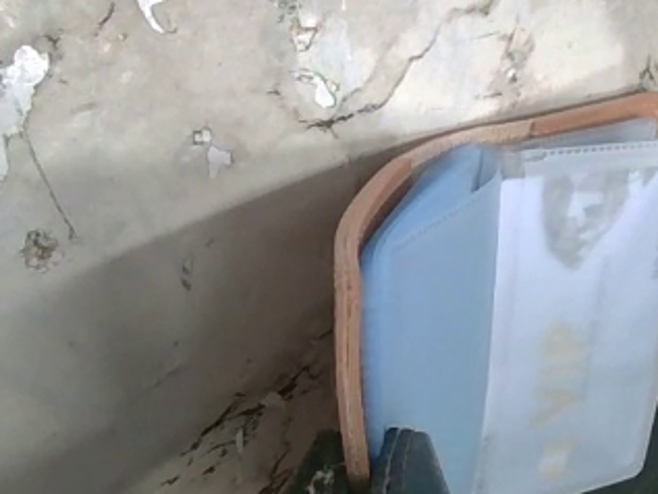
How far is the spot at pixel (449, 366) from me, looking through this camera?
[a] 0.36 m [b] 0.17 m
[b]
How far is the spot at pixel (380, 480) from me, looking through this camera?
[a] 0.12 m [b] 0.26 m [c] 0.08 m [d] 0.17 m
[a]
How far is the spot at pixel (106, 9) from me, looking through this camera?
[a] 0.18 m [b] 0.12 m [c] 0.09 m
[b]
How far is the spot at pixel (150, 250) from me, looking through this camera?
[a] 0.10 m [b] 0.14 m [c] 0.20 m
[b]
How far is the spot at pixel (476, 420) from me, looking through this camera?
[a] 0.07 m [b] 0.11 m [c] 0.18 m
[c]
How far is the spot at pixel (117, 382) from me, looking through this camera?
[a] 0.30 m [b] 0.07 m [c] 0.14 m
[c]
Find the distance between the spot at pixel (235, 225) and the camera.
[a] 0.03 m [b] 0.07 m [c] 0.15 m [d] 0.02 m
[c]
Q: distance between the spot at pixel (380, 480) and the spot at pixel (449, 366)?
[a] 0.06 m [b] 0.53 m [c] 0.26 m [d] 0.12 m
[a]
